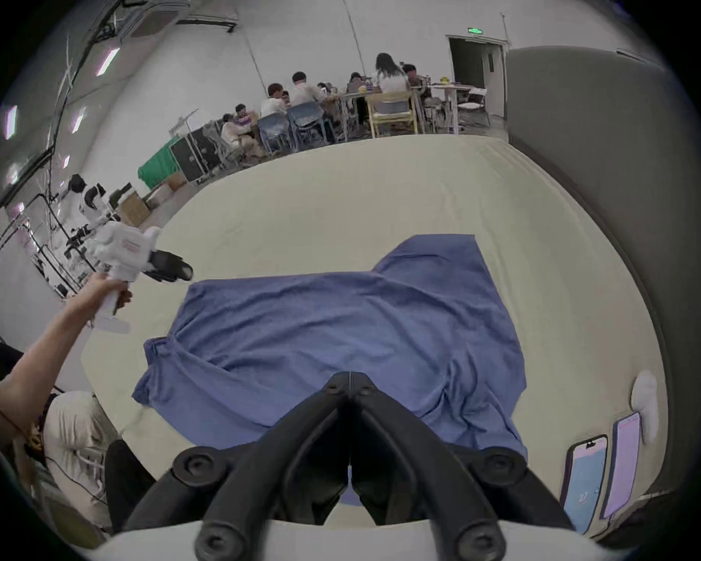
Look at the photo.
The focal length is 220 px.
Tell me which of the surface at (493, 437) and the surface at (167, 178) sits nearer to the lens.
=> surface at (493, 437)
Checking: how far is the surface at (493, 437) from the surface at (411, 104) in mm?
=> 2914
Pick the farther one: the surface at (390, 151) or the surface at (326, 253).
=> surface at (390, 151)
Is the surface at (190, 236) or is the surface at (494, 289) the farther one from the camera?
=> surface at (190, 236)
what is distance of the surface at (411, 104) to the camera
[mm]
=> 1959
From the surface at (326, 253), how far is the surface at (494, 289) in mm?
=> 319
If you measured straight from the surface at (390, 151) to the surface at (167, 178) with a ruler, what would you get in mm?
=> 8242
